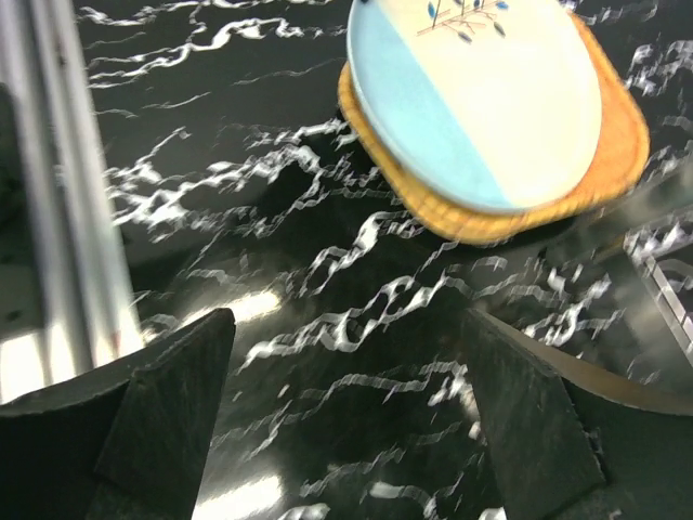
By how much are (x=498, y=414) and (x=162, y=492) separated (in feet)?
0.28

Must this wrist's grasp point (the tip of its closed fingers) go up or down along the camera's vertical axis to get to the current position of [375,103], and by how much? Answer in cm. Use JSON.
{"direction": "up", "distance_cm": 12.7}

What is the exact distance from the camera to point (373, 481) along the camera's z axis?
27.2 centimetres

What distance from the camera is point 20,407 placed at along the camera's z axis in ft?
0.22

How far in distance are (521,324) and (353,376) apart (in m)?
0.13

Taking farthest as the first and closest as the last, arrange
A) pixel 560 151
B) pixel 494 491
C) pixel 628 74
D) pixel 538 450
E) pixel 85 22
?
pixel 628 74 > pixel 85 22 > pixel 560 151 > pixel 494 491 > pixel 538 450

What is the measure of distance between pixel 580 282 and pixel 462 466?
0.17m

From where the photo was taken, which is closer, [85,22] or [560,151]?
[560,151]

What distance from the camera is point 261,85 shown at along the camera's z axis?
1.175ft

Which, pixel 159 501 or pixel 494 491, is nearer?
pixel 159 501

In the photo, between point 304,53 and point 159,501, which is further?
point 304,53

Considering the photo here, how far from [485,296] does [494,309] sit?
0.45 inches

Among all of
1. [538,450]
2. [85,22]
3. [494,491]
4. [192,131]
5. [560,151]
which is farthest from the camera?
[85,22]

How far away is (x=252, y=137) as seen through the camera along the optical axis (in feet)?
1.12

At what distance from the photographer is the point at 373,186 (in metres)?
0.34

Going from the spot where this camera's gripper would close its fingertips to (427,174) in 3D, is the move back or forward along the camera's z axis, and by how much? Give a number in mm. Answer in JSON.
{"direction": "forward", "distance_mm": 134}

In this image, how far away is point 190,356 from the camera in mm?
111

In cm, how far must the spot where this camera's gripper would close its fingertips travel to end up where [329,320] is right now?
15.4

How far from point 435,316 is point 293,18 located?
0.970ft

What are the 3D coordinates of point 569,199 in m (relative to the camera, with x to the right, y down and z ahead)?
(0.160, -0.047, 0.309)

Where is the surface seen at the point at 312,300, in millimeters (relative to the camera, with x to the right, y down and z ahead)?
(-27, 26, 305)

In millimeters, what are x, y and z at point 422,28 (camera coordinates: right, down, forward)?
(53, -173, 308)

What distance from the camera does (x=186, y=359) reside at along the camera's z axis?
109 mm

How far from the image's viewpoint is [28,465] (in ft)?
0.19

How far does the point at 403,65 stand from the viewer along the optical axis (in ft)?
0.97

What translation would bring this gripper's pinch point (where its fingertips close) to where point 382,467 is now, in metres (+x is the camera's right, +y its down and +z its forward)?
(0.023, 0.113, 0.126)

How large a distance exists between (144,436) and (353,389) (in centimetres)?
21.2
